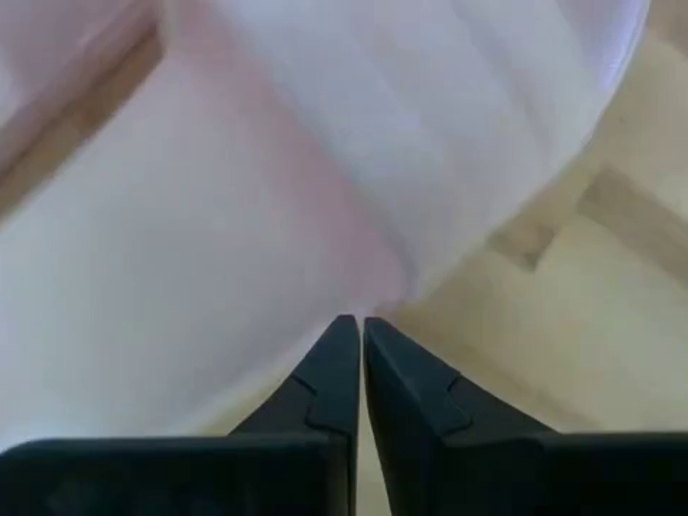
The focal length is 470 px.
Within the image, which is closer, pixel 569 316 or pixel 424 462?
pixel 424 462

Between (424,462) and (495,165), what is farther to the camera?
(495,165)

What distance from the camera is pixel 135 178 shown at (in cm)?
14.8

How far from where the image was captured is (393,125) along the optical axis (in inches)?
5.76

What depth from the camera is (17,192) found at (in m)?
0.148

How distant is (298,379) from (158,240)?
3.77 inches

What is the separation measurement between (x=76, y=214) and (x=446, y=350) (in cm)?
13.0

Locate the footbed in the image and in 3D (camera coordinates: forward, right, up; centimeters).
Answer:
[129, 330], at (15.0, -7.0, -2.4)

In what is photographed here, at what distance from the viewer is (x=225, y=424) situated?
0.152 metres

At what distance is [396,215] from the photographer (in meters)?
0.149

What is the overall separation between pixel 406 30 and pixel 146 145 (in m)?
0.090

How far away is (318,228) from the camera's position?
0.491 ft

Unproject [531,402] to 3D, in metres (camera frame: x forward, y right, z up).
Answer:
(0.158, 0.063, -0.048)

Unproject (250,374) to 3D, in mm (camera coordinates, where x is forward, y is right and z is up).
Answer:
(151, -31, -38)

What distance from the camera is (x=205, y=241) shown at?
0.150m

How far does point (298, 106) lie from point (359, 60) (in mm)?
23

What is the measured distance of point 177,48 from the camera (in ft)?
0.480
